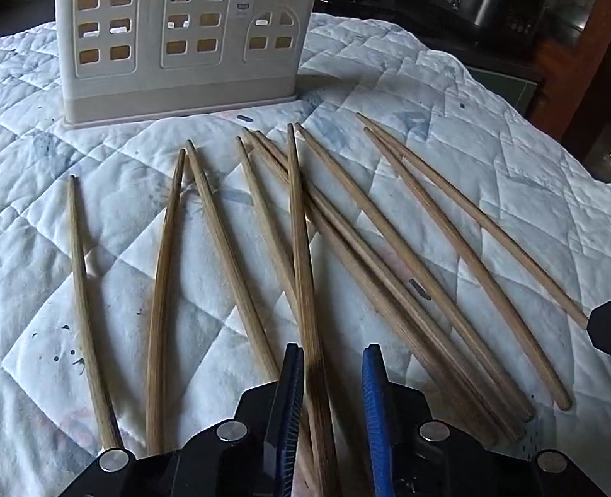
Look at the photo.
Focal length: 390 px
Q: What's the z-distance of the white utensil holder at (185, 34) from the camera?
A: approximately 8.9 in
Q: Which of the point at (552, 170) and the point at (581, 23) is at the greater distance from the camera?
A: the point at (581, 23)
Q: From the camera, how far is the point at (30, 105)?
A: approximately 10.1 in
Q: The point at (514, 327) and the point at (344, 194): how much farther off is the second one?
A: approximately 2.1 in
